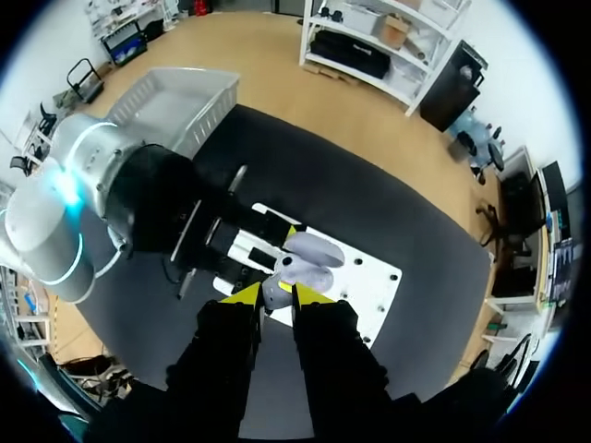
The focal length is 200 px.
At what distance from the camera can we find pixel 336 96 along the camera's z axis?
142.2cm

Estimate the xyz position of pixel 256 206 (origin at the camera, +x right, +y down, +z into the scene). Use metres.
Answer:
(-0.047, -0.015, 0.328)

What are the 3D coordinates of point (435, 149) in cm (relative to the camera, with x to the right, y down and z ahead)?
(141.7, -61.9, 134.9)

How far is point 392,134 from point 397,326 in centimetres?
154.3

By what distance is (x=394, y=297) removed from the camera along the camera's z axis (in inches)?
11.74

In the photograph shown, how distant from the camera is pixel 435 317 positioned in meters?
0.284

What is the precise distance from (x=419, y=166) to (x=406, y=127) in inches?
16.14

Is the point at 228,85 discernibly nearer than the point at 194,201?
No

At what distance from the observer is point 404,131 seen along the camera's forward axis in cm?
136.9

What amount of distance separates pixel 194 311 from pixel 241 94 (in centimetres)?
161.9

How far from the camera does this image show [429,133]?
1.400 meters

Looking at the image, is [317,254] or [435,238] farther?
[435,238]

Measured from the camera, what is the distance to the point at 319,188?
0.350 m

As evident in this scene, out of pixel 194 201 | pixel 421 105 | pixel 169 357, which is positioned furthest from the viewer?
pixel 421 105

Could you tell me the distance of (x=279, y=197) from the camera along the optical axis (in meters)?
0.342

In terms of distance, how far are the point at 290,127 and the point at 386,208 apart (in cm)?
25.7

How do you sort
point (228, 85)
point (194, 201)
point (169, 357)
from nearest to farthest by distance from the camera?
point (194, 201) < point (169, 357) < point (228, 85)

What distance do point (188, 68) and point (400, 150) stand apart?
4.963 ft

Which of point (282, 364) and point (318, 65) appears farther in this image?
point (318, 65)

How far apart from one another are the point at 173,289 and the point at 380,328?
1.244 ft

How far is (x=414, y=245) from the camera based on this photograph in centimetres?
32.8

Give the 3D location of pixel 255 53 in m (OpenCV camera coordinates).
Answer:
(-0.315, -1.767, 1.586)

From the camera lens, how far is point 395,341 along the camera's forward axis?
273 mm
